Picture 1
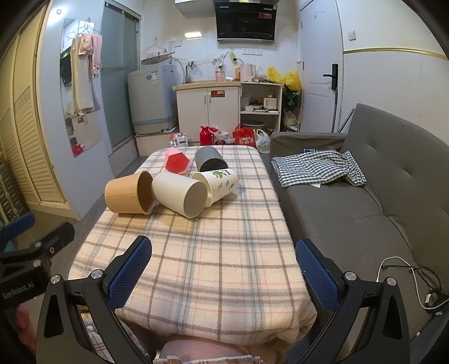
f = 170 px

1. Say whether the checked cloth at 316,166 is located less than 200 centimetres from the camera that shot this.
yes
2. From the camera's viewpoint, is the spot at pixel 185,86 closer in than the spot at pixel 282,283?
no
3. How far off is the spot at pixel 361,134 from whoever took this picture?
~75.7 centimetres
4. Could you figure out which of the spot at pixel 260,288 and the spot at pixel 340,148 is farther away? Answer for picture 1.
the spot at pixel 340,148
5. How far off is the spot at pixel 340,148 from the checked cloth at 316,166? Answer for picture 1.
~36.6 centimetres
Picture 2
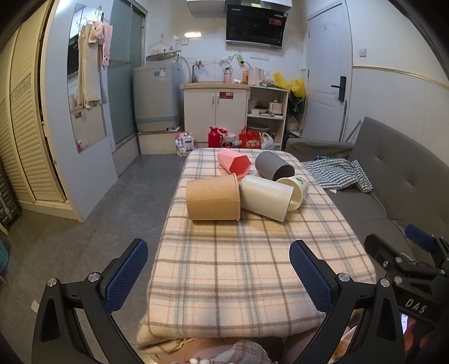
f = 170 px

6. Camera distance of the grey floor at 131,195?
~123.5 centimetres
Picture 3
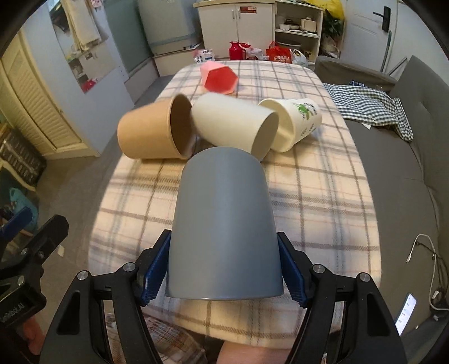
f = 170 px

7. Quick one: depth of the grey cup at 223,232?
~8.3 centimetres
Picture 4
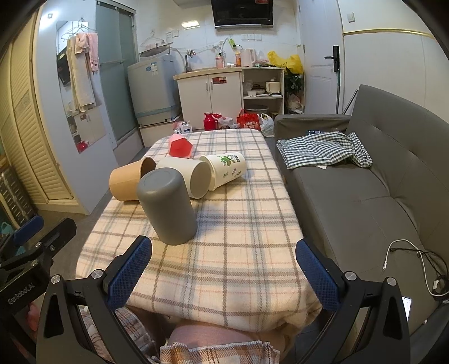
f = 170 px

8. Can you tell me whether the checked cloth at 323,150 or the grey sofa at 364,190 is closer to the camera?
the grey sofa
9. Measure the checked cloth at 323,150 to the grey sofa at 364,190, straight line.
~31.7 centimetres
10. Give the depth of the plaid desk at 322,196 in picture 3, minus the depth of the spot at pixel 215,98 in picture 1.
-152.4 centimetres
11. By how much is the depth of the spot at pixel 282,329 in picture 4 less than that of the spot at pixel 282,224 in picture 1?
12.9 centimetres
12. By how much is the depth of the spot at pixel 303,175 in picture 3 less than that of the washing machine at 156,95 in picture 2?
134.6 centimetres
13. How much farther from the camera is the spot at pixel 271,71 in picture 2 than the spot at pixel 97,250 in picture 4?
156.0 centimetres
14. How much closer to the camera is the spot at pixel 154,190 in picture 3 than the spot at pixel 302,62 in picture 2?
141.9 centimetres
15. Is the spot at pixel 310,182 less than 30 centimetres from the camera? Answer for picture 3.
yes
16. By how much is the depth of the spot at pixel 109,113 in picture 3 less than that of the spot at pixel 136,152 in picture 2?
82.0 centimetres
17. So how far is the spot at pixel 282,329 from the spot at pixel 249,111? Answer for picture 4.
~198.8 centimetres
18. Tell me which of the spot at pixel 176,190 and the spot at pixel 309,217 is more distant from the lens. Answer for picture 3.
the spot at pixel 176,190
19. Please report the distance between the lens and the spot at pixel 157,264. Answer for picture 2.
~23.8 centimetres
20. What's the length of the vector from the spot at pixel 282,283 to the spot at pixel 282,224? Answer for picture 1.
~12.1 centimetres
